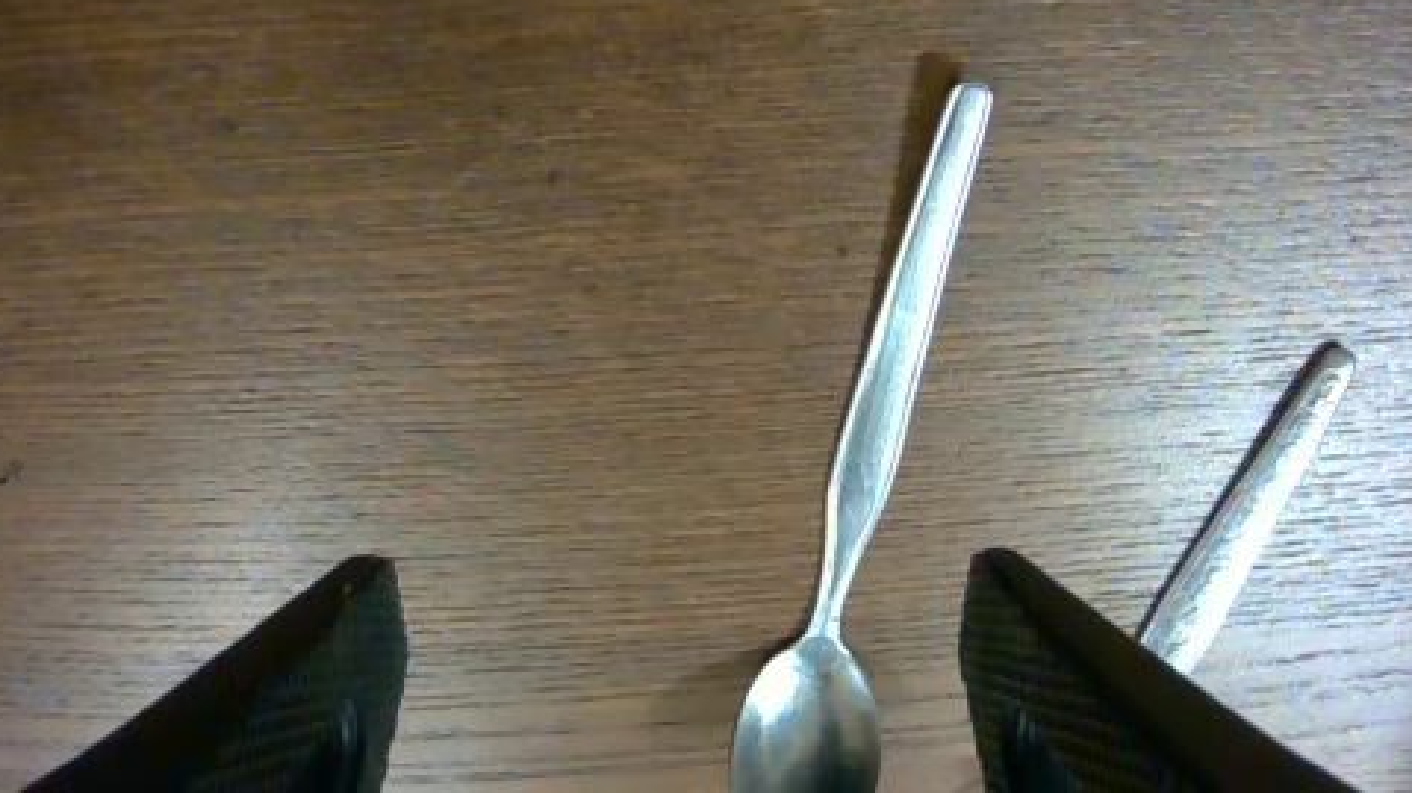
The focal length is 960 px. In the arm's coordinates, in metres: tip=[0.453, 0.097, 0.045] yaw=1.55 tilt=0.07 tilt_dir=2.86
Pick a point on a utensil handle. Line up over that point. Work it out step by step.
Utensil handle: pixel (912, 296)
Going straight down, the gripper lands at: (679, 349)
Gap right in the image ≈ 0.034 m
Gap up in the image ≈ 0.010 m
Image right, in the arm's axes = (cos(yaw), sin(yaw)) = (cos(1.55), sin(1.55)) = (0.021, 1.000)
Image up, in the arm's axes = (-sin(yaw), cos(yaw)) = (-1.000, 0.021)
Move = gap right × image right + gap up × image up = 0.034 × (0.021, 1.000) + 0.010 × (-1.000, 0.021) = (-0.009, 0.034) m
New position = tip + move = (0.453, 0.097) + (-0.009, 0.034) = (0.444, 0.131) m
Length of the move = √((-0.009)² + 0.034²) = 0.035 m
Lined up already (within 0.02 m)? 0.035 ≥ 0.02, so no
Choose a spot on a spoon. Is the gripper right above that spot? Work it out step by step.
Spoon: pixel (809, 750)
Going straight down, the gripper lands at: (679, 349)
Gap right in the image ≈ 0.025 m
Gap up in the image ≈ -0.087 m
Image right, in the arm's axes = (cos(yaw), sin(yaw)) = (cos(1.55), sin(1.55)) = (0.021, 1.000)
Image up, in the arm's axes = (-sin(yaw), cos(yaw)) = (-1.000, 0.021)
Move = gap right × image right + gap up × image up = 0.025 × (0.021, 1.000) + (-0.087) × (-1.000, 0.021) = (0.088, 0.023) m
New position = tip + move = (0.453, 0.097) + (0.088, 0.023) = (0.541, 0.120) m
Length of the move = √(0.088² + 0.023²) = 0.091 m
Lined up (within 0.02 m)? 0.091 ≥ 0.02, so no
